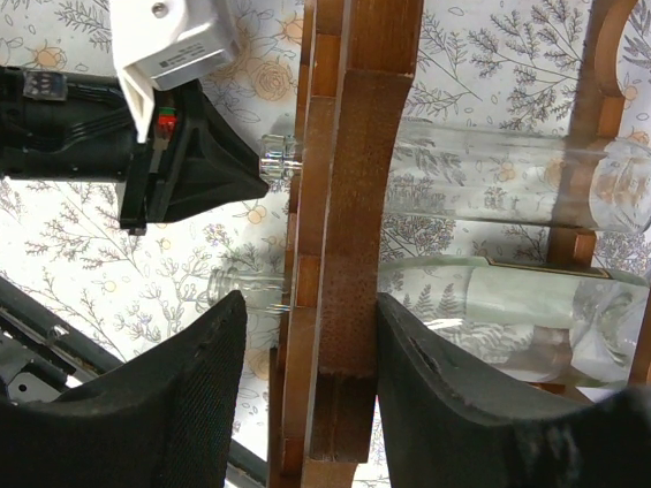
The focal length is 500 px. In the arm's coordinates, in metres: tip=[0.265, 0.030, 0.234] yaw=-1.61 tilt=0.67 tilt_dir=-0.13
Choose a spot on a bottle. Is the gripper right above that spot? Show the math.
Bottle: pixel (470, 175)
Going straight down, the gripper lands at: (308, 300)
Offset right in the picture ≈ 0.137 m
Offset up in the picture ≈ 0.016 m
Picture right, in the arm's axes = (cos(yaw), sin(yaw)) = (cos(-1.61), sin(-1.61)) = (-0.039, -0.999)
Picture up, in the arm's axes = (-sin(yaw), cos(yaw)) = (0.999, -0.039)
Move = offset right · picture right + offset up · picture up = 0.137 · (-0.039, -0.999) + 0.016 · (0.999, -0.039) = (0.011, -0.137) m
Goal = tip + move = (0.265, 0.030) + (0.011, -0.137) = (0.276, -0.107) m
Distance to move = √(0.011² + (-0.137)²) = 0.137 m
Lined up (within 0.02 m)? 0.137 ≥ 0.02, so no
